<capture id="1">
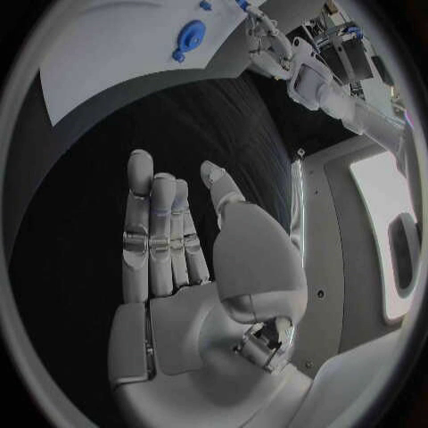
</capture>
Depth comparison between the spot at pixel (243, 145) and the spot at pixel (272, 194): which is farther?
spot at pixel (272, 194)

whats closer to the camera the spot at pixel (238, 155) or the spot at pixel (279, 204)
spot at pixel (238, 155)

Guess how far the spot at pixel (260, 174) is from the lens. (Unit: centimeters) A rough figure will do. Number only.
127

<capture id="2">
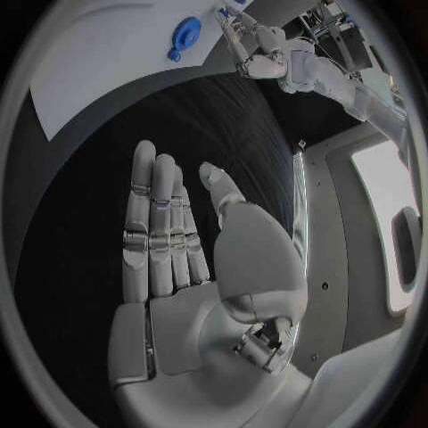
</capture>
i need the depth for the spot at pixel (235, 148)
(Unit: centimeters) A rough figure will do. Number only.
99

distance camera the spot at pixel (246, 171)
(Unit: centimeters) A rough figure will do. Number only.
105

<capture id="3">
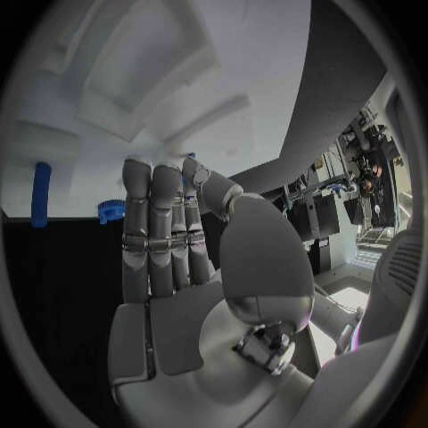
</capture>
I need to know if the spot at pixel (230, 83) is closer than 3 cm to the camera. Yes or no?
No.

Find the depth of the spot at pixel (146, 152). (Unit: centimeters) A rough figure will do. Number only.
11

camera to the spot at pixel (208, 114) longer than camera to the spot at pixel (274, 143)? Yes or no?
No.

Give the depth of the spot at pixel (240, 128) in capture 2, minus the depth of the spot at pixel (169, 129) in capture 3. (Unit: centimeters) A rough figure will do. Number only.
102

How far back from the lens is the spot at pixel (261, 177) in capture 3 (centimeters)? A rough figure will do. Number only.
34

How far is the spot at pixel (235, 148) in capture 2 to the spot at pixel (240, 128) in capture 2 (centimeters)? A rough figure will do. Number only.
31

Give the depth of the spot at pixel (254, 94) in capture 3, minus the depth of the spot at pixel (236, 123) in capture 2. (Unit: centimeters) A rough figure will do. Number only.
-99

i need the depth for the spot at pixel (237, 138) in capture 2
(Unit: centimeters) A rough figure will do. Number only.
105

